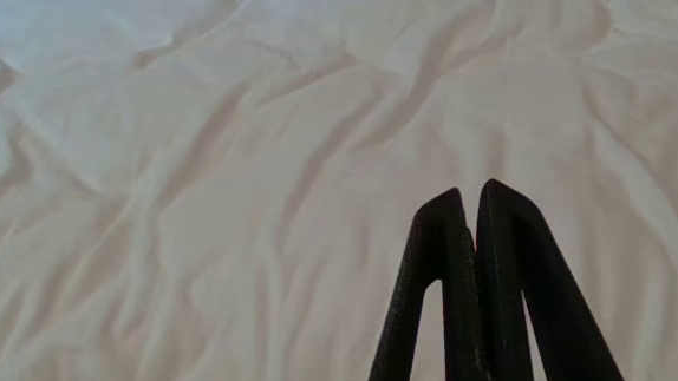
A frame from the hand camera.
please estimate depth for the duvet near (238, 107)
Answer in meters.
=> The depth of the duvet near (238, 107) is 0.515 meters.
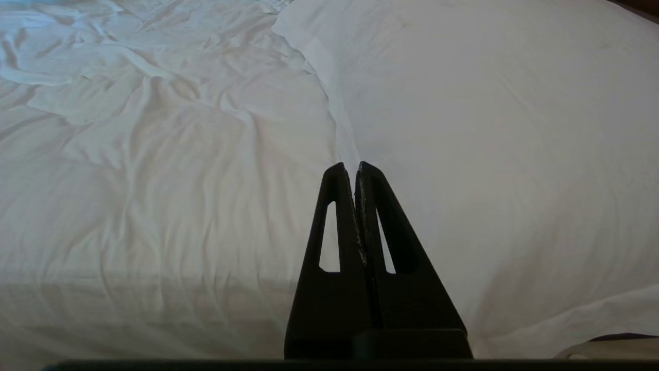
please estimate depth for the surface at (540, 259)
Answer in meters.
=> The depth of the surface at (540, 259) is 0.207 meters.
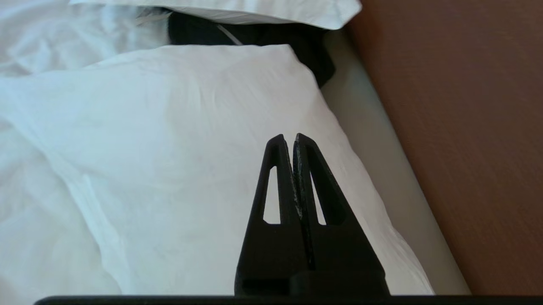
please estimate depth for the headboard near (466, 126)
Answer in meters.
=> The depth of the headboard near (466, 126) is 0.446 meters.
